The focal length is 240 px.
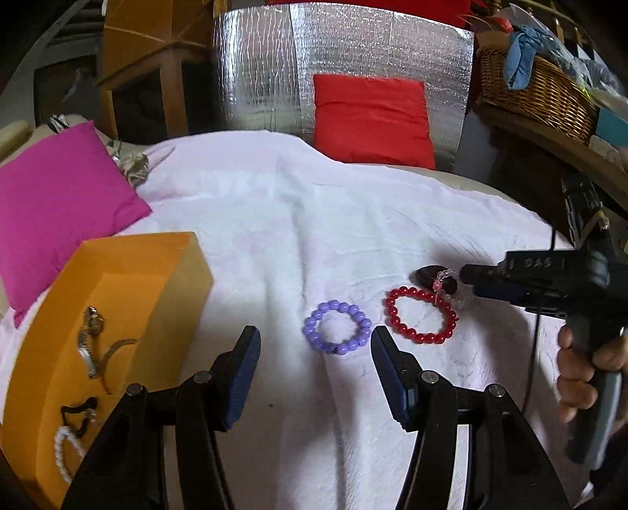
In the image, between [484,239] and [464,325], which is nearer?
[464,325]

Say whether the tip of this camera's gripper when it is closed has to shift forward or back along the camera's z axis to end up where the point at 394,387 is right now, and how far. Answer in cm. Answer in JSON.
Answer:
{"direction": "back", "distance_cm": 5.3}

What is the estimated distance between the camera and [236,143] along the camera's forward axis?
1.629 ft

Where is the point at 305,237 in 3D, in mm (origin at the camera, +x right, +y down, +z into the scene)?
(-10, -40, 296)

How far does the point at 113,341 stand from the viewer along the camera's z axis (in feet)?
0.567

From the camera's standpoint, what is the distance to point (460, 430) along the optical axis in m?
0.125

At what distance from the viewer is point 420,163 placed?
65.7 centimetres

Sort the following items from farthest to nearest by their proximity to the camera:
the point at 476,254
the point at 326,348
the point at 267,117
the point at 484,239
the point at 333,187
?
the point at 267,117 > the point at 333,187 > the point at 484,239 > the point at 476,254 > the point at 326,348

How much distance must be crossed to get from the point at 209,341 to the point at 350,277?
0.148 metres

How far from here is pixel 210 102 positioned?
0.737m

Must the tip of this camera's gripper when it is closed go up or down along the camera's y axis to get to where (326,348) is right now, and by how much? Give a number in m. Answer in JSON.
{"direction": "down", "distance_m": 0.028}

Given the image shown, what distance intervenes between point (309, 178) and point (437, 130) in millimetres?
707

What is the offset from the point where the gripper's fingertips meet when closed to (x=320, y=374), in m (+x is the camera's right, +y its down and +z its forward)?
(0.005, 0.045, 0.041)

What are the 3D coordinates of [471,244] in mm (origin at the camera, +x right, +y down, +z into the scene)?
(223, -36, 288)

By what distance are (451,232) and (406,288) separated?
0.164m

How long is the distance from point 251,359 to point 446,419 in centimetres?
8.1

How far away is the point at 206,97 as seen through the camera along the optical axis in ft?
2.320

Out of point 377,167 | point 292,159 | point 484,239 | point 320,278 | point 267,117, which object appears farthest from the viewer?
point 267,117

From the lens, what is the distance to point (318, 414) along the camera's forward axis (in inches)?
5.82

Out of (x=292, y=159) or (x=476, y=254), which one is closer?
(x=476, y=254)

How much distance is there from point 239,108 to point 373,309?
0.957 metres

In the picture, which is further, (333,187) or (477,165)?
(477,165)

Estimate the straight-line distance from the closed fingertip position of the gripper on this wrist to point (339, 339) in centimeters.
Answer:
6.8

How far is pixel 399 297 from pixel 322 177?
1.015 feet

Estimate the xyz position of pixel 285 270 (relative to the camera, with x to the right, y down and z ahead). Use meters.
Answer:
(-0.030, 0.000, 0.255)

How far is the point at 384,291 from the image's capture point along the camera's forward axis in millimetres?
228

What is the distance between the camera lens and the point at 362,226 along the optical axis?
1.041 feet
